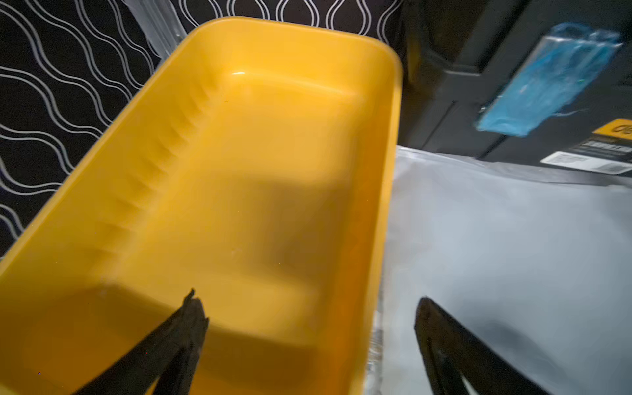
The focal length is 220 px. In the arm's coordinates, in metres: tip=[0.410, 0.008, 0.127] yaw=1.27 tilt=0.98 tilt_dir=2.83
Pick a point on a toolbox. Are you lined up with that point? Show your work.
Toolbox: at (454, 86)
Spot straight below the gripper: (309, 315)
Error right in the picture ≈ 0.111 m
Error up in the picture ≈ 0.142 m
Picture right, in the arm's axes = (cos(yaw), sin(yaw)) = (cos(1.27), sin(1.27)) = (0.296, 0.955)
Picture up, in the arm's axes = (-sin(yaw), cos(yaw)) = (-0.955, 0.296)
Move = error right × picture right + error up × picture up = 0.111 × (0.296, 0.955) + 0.142 × (-0.955, 0.296) = (-0.103, 0.148) m
New position = tip + move = (0.410, 0.008) + (-0.103, 0.148) = (0.307, 0.156) m
Length of the move = √((-0.103)² + 0.148²) = 0.180 m
Lined up (within 0.02 m)? 0.180 ≥ 0.02, so no
